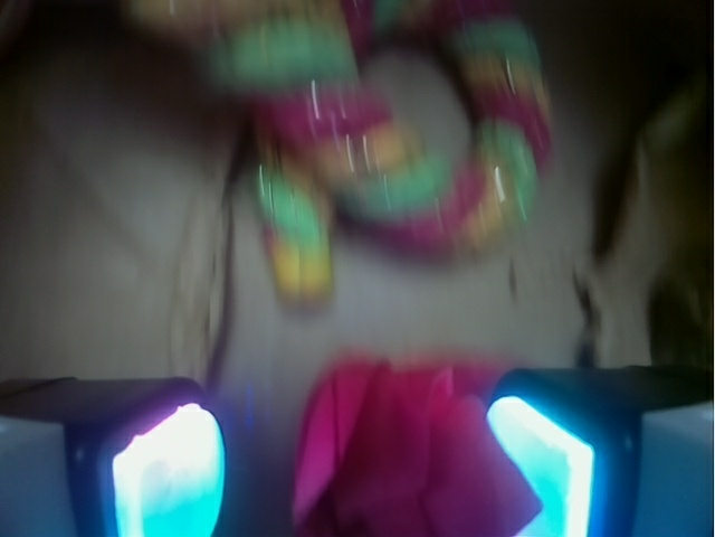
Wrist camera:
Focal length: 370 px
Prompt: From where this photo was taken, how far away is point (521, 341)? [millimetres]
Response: 93 millimetres

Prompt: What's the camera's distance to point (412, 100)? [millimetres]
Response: 84 millimetres

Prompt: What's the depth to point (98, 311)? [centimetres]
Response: 7.1 centimetres

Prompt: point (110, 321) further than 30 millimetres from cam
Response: yes

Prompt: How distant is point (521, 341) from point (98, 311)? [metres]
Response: 0.097 metres

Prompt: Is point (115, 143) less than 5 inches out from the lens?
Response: yes

